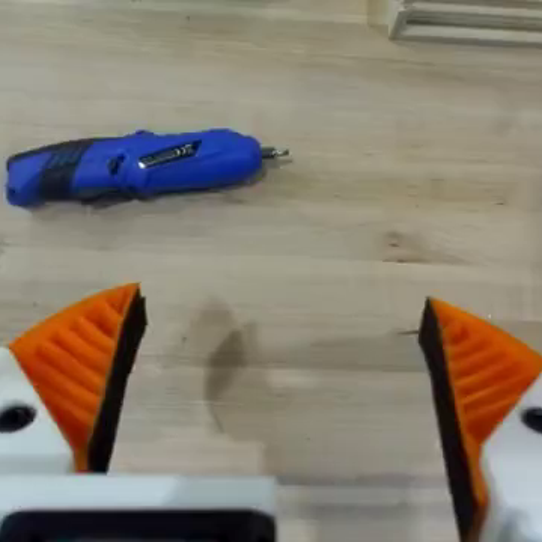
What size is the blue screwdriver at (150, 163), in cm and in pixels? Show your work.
Actual size ≈ 22.9 cm
Endpoints: (8, 175), (287, 153)
Size in pixels = √((287 - 8)² + (175 - 153)²) = 280 px
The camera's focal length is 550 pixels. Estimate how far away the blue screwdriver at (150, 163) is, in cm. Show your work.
Distance = focal length · actual size / size in pixels = 550 · 22.9 / 280 = 45.0 cm
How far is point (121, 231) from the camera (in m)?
0.467
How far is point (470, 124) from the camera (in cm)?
50.7
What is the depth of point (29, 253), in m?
0.458
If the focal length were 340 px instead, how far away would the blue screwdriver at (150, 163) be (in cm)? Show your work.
Distance = focal length · actual size / size in pixels = 340 · 22.9 / 280 = 27.8 cm
